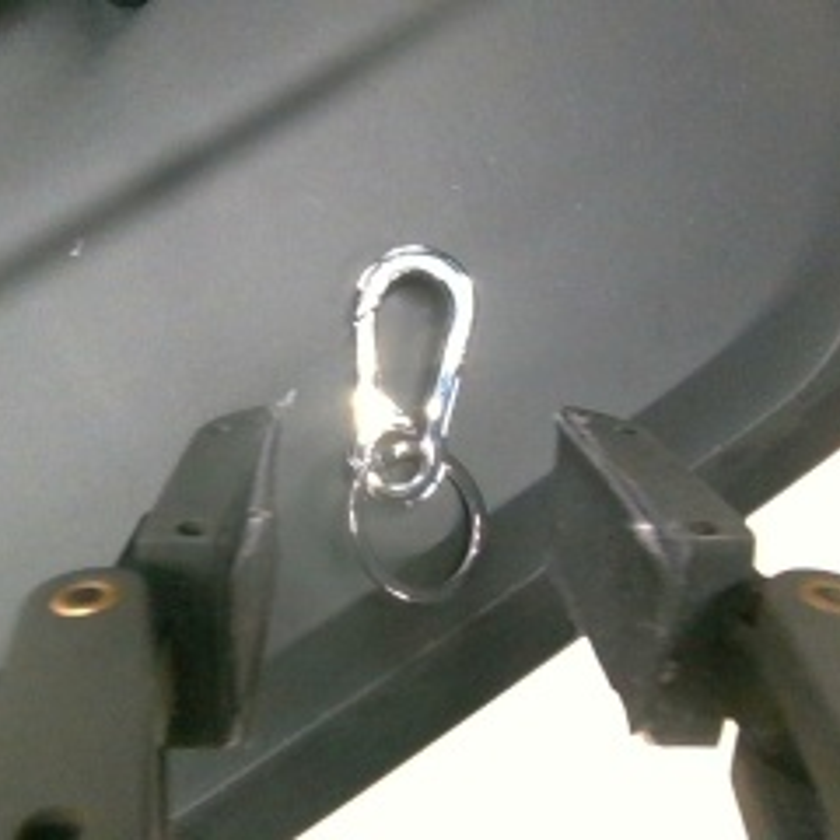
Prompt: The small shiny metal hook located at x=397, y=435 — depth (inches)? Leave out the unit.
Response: 5.8

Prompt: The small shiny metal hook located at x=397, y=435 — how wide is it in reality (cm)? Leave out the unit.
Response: 2.0

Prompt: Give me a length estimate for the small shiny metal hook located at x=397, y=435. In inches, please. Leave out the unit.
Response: 1.9

